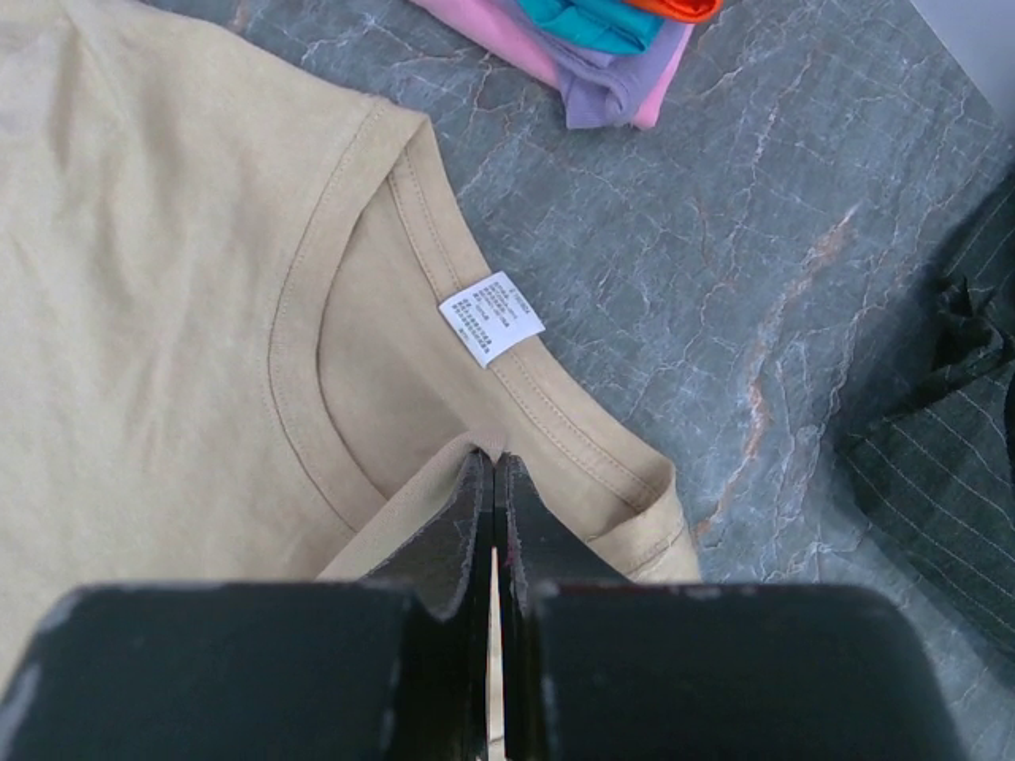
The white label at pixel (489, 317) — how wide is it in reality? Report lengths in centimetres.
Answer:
3.0 centimeters or so.
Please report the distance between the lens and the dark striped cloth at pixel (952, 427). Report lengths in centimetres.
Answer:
It's about 22.4 centimeters away.
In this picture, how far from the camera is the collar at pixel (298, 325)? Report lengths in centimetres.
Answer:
Its depth is about 23.9 centimeters.
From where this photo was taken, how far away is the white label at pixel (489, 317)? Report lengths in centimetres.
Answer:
Depth: 23.7 centimeters.
